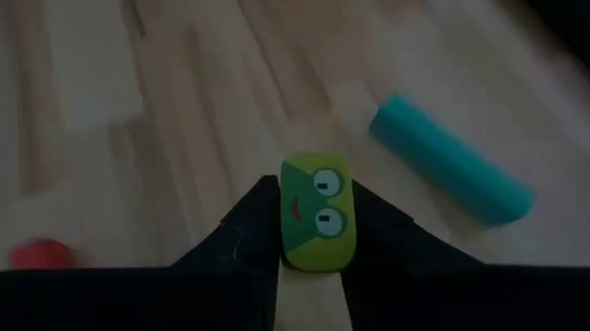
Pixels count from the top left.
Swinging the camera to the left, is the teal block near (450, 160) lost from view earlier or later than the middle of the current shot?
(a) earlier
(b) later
a
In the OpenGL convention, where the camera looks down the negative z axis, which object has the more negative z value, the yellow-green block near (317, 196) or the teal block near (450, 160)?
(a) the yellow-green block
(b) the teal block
b
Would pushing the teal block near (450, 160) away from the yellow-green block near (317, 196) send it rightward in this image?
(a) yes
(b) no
a
